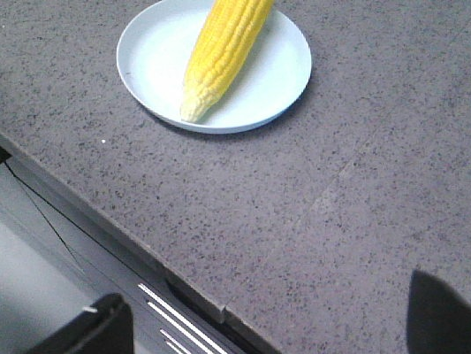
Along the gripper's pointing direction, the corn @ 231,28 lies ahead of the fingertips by 320 mm.
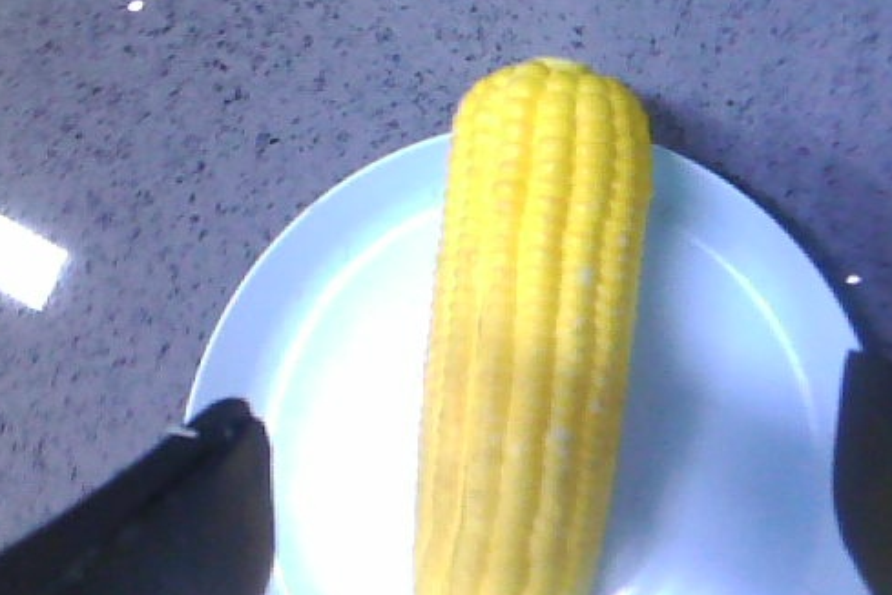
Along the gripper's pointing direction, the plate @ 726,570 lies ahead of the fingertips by 81 mm.
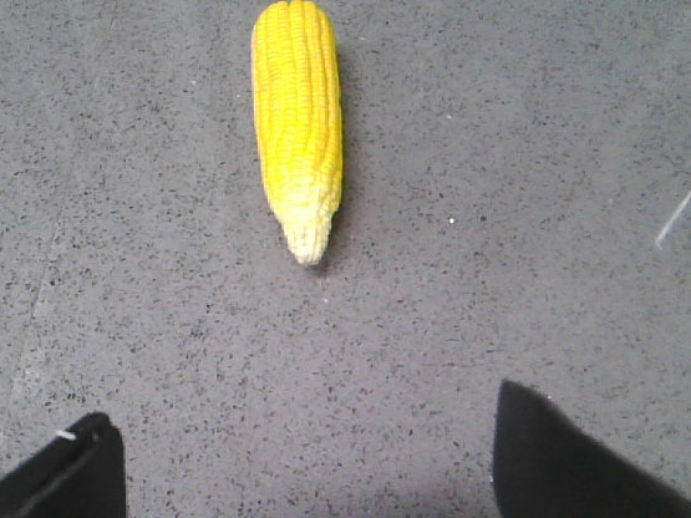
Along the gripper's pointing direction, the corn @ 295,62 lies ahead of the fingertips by 267 mm.
